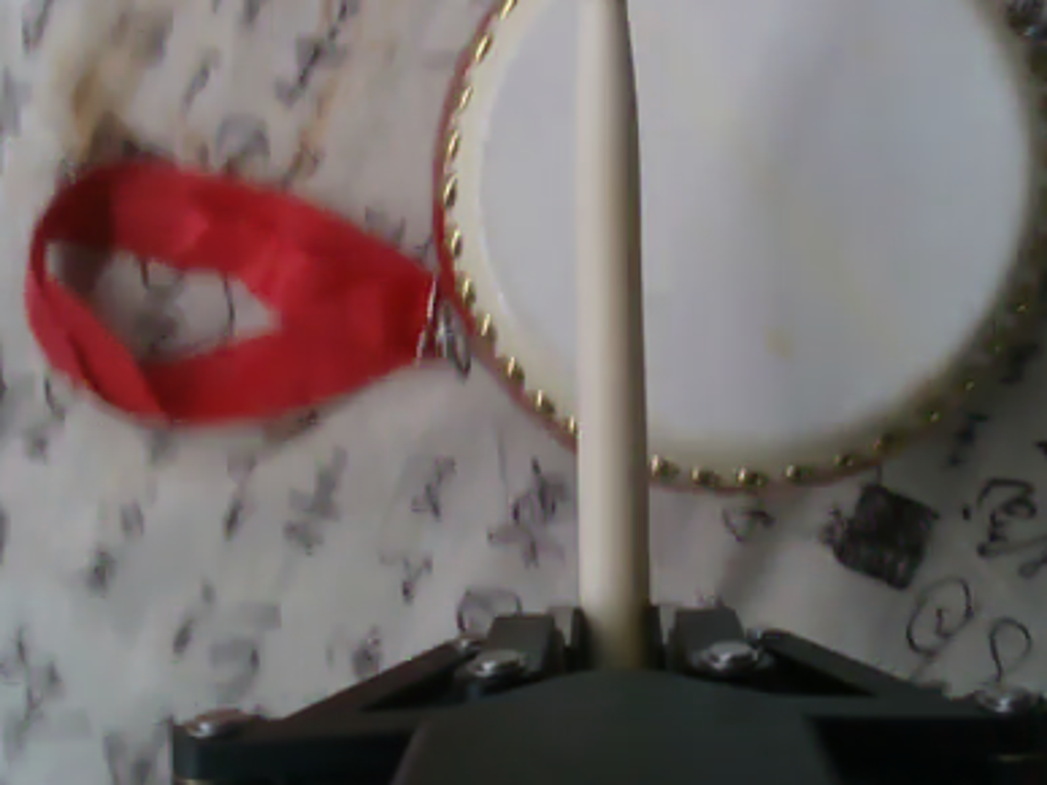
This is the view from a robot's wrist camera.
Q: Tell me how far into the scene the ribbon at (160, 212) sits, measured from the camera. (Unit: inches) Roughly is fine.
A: 17 inches
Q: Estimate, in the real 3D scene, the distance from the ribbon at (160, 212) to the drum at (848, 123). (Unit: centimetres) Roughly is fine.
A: 25 centimetres
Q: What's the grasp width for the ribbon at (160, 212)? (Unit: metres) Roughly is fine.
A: 0.09 metres
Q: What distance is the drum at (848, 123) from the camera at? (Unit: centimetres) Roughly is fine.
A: 32 centimetres
